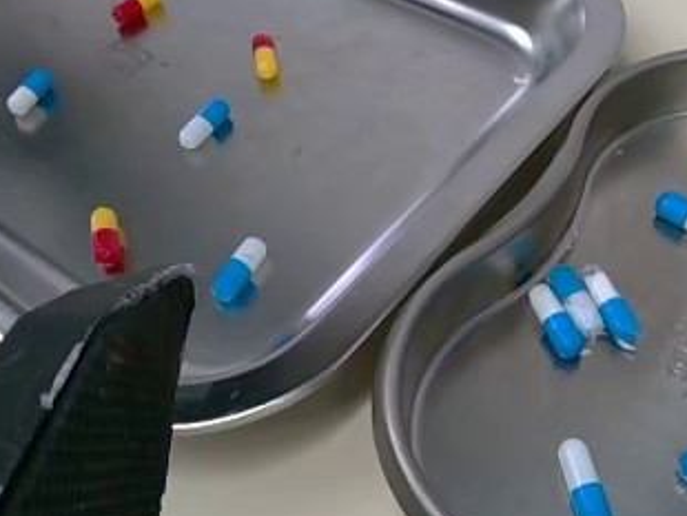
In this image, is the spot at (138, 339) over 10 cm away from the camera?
Nope.
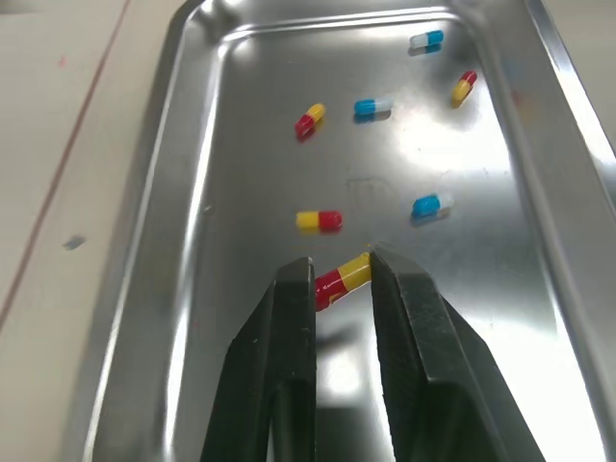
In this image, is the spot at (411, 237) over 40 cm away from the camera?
Nope.
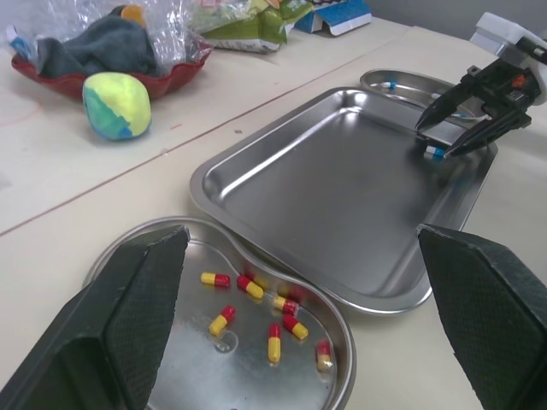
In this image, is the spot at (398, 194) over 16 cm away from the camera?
Yep.
